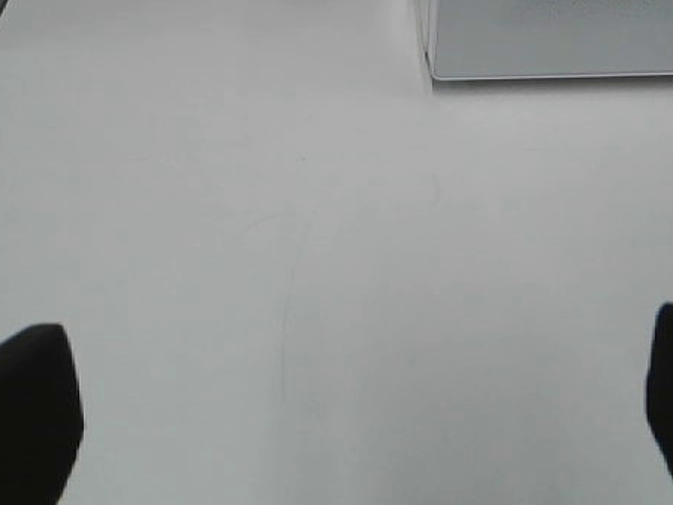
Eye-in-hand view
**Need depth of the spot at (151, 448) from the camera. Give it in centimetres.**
About 38 cm.

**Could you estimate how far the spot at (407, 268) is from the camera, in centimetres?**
Roughly 44 cm.

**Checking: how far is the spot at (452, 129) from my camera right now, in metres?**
Around 0.51 m.

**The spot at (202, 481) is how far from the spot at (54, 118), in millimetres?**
They're about 296 mm apart.

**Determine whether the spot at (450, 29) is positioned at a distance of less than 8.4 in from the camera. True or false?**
False

